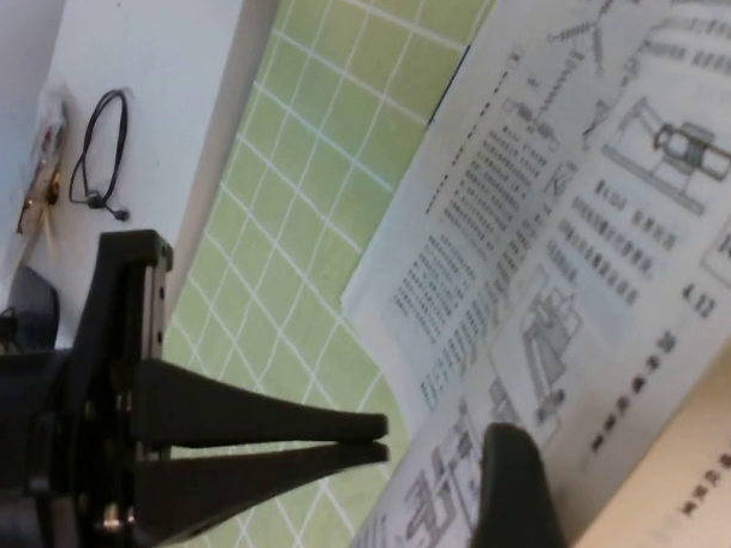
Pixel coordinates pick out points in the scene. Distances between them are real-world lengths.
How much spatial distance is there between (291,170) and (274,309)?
9.6 cm

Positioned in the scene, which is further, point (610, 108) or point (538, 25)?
point (538, 25)

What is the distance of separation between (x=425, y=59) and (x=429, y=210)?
0.092 meters

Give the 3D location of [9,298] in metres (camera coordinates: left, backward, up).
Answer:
(0.517, -1.070, -0.036)

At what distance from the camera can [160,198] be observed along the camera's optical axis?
680 mm

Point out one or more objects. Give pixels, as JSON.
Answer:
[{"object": "page", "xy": [613, 220]}]

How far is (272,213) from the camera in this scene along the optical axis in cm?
50.7

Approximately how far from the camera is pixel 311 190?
471 millimetres

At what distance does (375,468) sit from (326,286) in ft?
0.385

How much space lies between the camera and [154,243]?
255mm

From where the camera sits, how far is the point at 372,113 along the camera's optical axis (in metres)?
0.433

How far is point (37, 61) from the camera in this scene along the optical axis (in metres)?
1.147

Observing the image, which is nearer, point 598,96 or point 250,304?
point 598,96

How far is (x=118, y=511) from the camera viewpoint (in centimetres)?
21.0

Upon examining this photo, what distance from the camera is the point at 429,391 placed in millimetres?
331

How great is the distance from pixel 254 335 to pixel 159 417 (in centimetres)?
28.1

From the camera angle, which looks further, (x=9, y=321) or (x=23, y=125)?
(x=23, y=125)

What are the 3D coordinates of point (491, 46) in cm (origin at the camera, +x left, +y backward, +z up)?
(-6.1, -35.7, 11.1)
